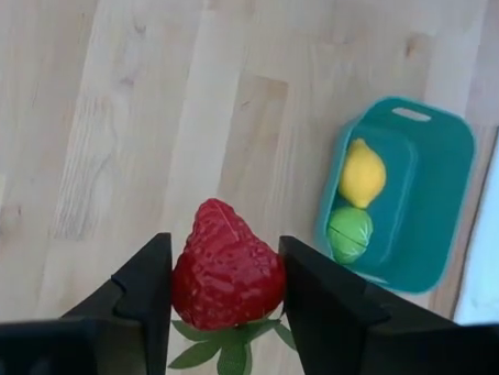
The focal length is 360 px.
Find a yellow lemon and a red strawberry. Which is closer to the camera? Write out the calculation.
Yellow lemon: at (364, 174), depth: about 29.9 cm
Red strawberry: at (229, 268), depth: about 8.5 cm
Depths: 8.5 < 29.9
Answer: red strawberry
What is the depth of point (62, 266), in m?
0.315
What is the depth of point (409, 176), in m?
0.344
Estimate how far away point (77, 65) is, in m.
0.317
